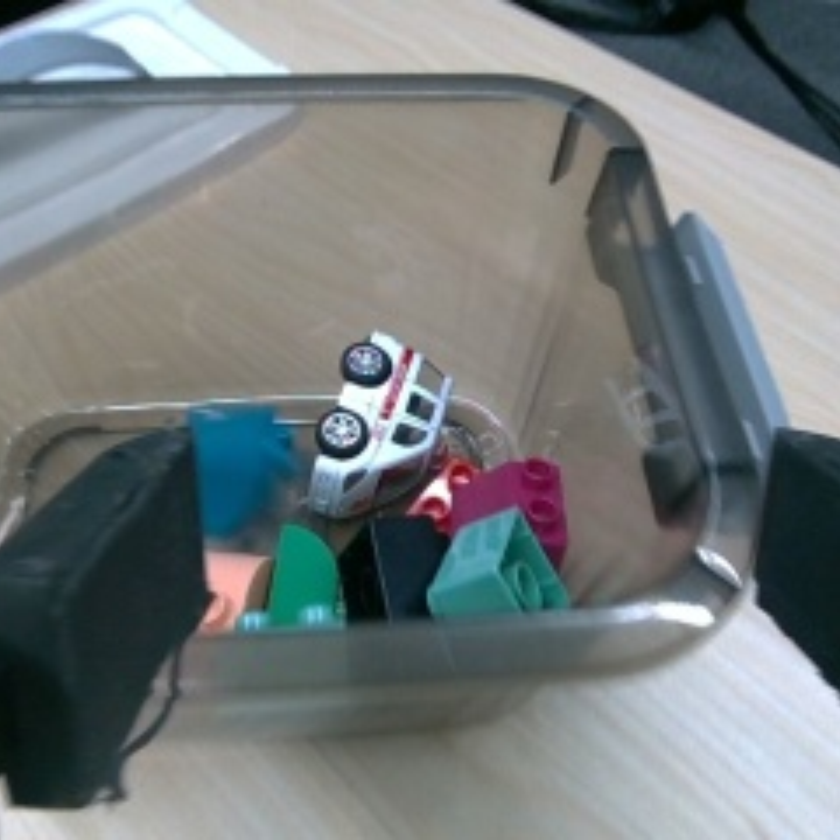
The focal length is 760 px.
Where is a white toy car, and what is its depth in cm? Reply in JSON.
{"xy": [379, 421], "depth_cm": 24.7}
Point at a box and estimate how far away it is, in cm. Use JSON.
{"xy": [617, 246], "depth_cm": 18.6}
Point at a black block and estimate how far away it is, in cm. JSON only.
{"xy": [400, 565], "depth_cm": 20.2}
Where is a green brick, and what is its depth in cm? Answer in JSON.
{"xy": [495, 575], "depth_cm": 17.9}
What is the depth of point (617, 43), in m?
1.550
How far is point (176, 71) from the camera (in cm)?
42.3
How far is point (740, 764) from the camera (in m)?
0.233
